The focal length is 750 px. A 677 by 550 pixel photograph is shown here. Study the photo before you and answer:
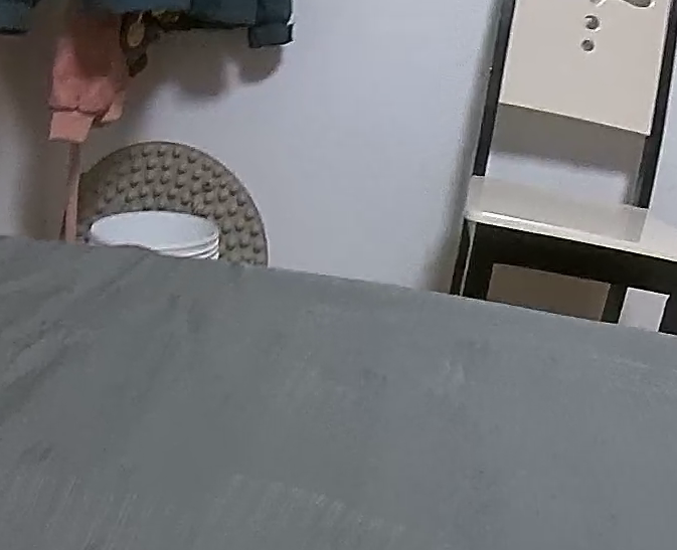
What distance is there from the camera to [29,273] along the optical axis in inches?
18.78

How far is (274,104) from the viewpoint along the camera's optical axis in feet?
5.223

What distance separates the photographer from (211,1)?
4.449ft

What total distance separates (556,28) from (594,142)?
0.823ft

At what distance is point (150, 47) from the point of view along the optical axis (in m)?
1.582

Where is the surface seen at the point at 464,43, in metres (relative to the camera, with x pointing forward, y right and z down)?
(1.506, 0.245, -0.489)

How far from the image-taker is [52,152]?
1626 mm

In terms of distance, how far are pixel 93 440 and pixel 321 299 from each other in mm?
210

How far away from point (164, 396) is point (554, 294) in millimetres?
1219

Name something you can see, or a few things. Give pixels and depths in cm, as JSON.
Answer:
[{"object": "chair", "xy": [581, 133], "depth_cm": 147.7}, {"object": "bare grey bedsheet", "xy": [329, 434], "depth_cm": 32.4}]

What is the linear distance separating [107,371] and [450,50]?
1306mm

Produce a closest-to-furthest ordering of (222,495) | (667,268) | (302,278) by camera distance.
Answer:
(222,495) → (302,278) → (667,268)

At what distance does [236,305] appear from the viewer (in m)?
0.458

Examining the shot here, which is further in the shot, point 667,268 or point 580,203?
point 580,203

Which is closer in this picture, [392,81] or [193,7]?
[193,7]

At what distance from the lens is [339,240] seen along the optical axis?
1657mm

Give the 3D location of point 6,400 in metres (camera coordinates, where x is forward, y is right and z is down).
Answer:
(0.325, -0.156, 0.051)

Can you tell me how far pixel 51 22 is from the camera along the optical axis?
1498 millimetres
